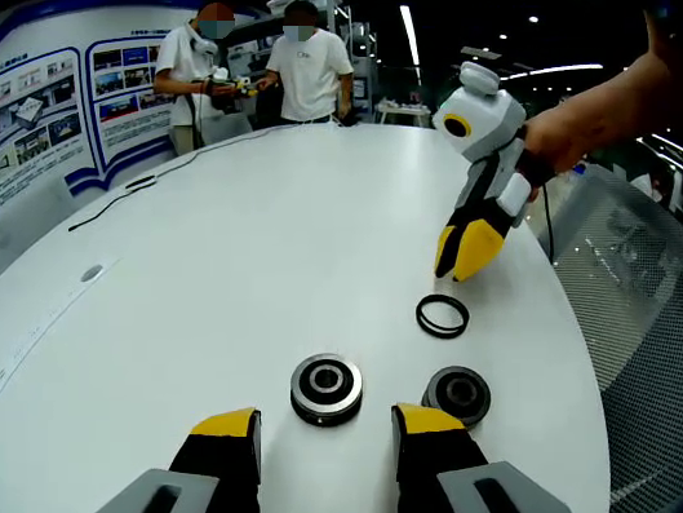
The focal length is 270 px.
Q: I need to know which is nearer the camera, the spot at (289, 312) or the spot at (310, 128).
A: the spot at (289, 312)
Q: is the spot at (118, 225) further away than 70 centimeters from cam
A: no
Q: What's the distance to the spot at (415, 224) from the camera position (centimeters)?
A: 35 centimeters
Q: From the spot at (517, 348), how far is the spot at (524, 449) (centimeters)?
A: 9 centimeters
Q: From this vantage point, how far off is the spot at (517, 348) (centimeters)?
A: 18 centimeters
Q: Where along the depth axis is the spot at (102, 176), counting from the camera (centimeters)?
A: 140 centimeters
